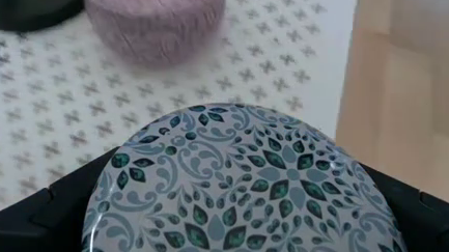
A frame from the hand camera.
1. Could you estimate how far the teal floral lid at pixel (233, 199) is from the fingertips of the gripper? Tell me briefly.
roughly 44 mm
